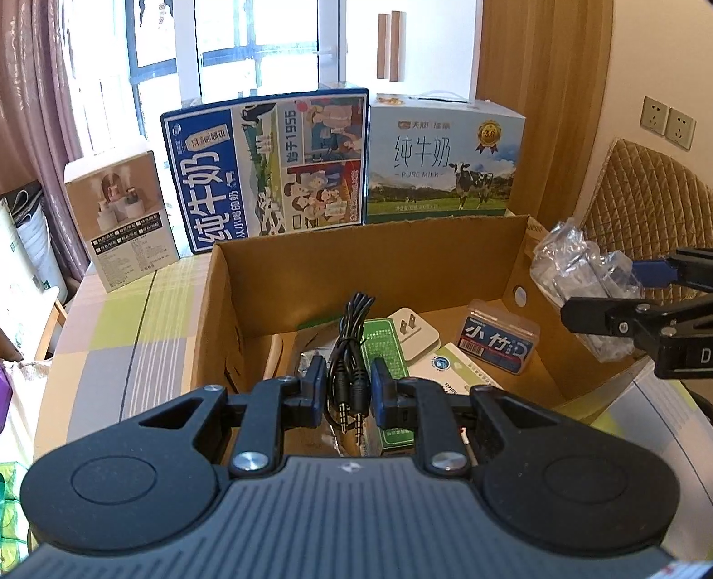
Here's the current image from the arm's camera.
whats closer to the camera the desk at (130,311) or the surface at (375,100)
desk at (130,311)
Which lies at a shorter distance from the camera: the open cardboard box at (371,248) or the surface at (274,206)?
open cardboard box at (371,248)
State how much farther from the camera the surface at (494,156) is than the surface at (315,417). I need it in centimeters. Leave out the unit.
40
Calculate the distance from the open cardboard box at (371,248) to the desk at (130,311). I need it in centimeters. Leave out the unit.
33
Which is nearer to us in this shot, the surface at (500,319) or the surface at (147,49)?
surface at (500,319)
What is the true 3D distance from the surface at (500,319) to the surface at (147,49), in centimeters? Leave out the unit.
295
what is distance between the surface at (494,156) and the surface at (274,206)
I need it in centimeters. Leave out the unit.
37
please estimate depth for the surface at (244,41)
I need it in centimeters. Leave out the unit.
208
